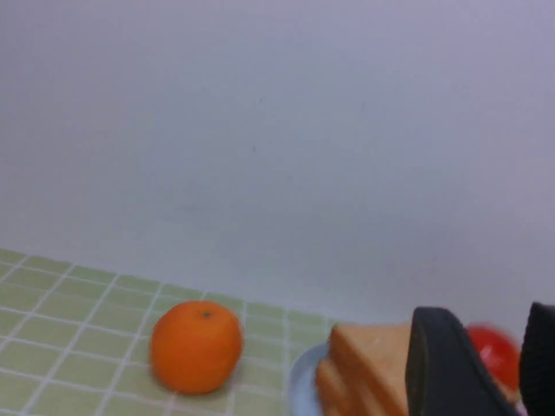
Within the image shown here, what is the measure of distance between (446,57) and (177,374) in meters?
0.379

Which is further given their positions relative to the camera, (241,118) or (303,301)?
(303,301)

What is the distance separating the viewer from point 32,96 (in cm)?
50.9

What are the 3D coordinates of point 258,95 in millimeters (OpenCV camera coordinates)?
(-18, -110, 514)

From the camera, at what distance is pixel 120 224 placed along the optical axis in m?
0.559

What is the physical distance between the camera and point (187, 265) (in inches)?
22.79

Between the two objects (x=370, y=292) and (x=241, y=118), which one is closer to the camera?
(x=241, y=118)

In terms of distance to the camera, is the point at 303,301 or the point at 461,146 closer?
the point at 461,146

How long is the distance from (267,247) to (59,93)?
0.258 metres

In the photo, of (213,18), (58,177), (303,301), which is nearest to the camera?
(213,18)

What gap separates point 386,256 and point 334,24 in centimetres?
25.6

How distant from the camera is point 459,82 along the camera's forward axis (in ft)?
1.683

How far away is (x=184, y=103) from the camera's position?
0.515 metres

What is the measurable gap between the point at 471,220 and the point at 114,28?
0.414m

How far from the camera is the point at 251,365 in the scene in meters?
0.478

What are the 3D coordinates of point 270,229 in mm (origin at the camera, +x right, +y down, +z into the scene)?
(-7, 24, 565)

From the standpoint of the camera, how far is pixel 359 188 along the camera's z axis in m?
0.555

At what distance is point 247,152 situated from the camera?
1.753ft

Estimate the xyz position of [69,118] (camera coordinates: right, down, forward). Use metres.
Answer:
(-0.203, -0.088, 0.517)

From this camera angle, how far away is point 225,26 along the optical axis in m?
0.487

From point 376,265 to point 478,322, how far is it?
148mm

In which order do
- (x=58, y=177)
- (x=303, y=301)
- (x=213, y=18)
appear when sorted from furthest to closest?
(x=303, y=301) > (x=58, y=177) > (x=213, y=18)

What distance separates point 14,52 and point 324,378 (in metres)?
0.409
